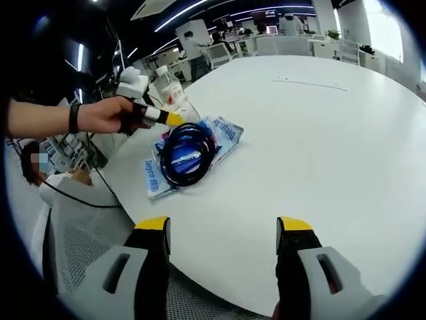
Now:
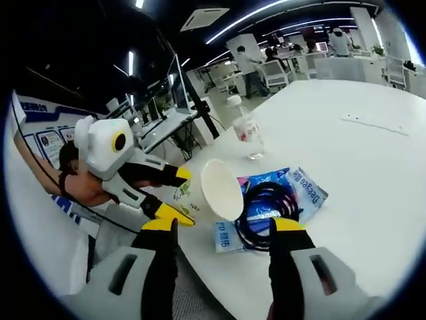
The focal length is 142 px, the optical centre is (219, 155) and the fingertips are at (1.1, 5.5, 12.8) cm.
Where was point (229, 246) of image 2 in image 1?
[158, 190]
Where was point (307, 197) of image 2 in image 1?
[225, 136]
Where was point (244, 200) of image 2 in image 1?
[168, 146]
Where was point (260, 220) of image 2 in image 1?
[183, 161]
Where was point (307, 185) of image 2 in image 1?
[224, 127]
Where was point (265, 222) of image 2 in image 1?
[188, 161]
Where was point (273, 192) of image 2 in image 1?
[193, 134]
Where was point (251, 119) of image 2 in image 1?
[178, 84]
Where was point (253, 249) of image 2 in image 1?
[179, 187]
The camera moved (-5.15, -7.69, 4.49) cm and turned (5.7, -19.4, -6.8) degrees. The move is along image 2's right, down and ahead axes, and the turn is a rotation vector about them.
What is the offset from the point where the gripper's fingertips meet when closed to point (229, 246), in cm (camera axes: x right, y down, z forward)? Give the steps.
In image 1: (158, 190)
Lens distortion: too large to triangulate
Estimated depth ≈ 20.5 cm
Right of the camera ≈ 1.9 cm
Down from the camera ≈ 15.4 cm
From the fingertips = (right, down, depth) − fingertips = (1.9, 15.4, 20.5) − (1.1, 5.5, 12.8) = (0.8, 9.9, 7.7) cm
Between the fingers? no
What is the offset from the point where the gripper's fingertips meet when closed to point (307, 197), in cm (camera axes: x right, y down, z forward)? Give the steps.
In image 1: (225, 136)
Lens distortion: too large to triangulate
Estimated depth ≈ 20.5 cm
Right of the camera ≈ 15.6 cm
Down from the camera ≈ 7.4 cm
From the fingertips = (right, down, depth) − fingertips = (15.6, 7.4, 20.5) − (1.1, 5.5, 12.8) = (14.5, 1.9, 7.7) cm
Between the fingers? no
